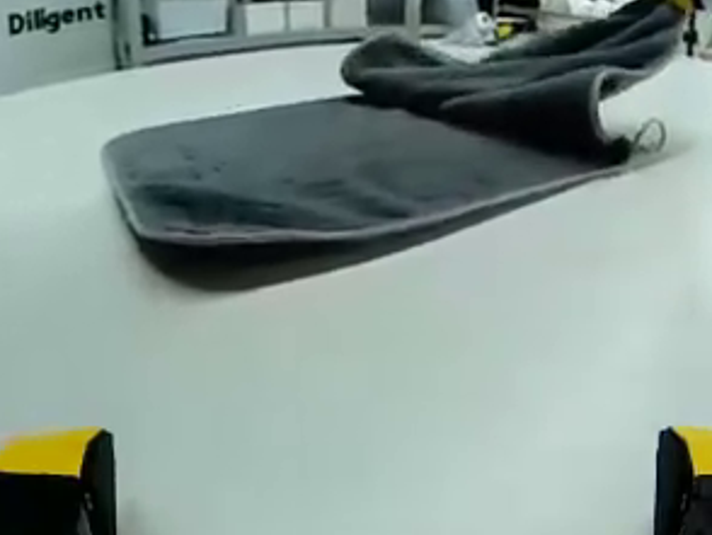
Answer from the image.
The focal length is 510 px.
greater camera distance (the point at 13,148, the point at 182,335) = the point at 13,148
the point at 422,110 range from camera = 50 cm
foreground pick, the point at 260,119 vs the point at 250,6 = the point at 260,119
